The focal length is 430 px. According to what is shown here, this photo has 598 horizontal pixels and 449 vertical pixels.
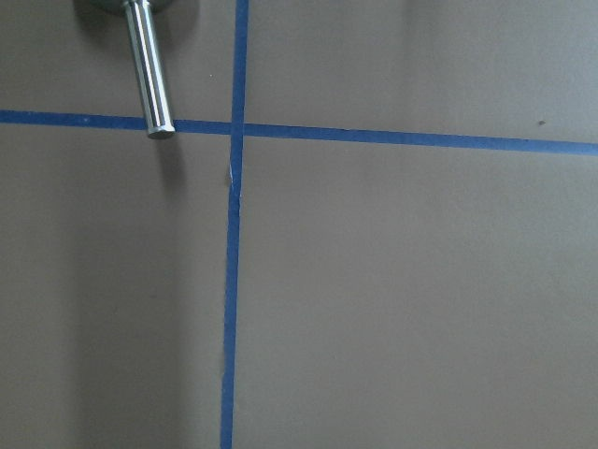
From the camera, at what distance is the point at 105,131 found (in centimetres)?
34.1

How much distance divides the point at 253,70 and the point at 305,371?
0.823ft

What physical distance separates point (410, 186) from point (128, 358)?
271 mm

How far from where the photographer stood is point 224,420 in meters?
0.358

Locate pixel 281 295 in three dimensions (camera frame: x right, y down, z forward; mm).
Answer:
(-15, 60, 357)

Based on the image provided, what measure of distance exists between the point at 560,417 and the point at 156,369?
0.353 meters

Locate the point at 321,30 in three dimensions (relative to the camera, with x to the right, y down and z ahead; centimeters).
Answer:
(1.8, -15.7, 35.1)

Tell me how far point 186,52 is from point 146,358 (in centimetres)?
24.8

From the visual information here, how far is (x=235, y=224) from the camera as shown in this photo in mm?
352

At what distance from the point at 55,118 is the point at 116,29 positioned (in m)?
0.084

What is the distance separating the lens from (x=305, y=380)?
36.2cm

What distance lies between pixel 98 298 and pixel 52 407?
0.095m

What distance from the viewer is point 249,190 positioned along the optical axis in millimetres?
352

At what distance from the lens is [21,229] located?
1.111ft

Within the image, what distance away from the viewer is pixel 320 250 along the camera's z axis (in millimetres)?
359

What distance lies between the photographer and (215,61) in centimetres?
34.5

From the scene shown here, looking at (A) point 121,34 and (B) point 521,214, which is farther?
(B) point 521,214

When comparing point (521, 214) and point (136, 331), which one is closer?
point (136, 331)

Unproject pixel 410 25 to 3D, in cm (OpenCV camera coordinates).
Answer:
(9.1, -16.3, 35.7)

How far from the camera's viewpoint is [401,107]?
1.179 ft
